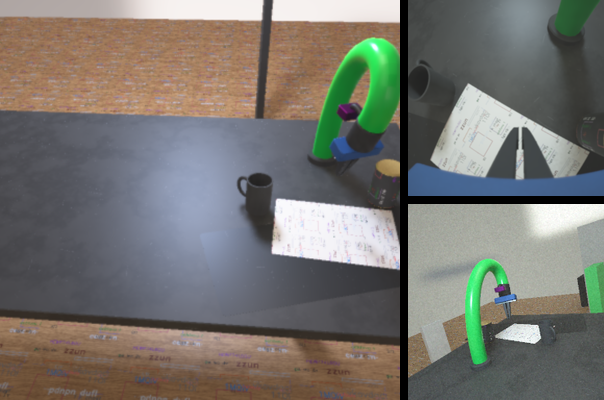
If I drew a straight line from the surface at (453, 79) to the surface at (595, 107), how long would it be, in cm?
31.5
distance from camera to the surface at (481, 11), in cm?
30.9
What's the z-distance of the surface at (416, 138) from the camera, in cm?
28.2
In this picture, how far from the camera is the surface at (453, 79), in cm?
28.7
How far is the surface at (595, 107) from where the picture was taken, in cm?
23.4
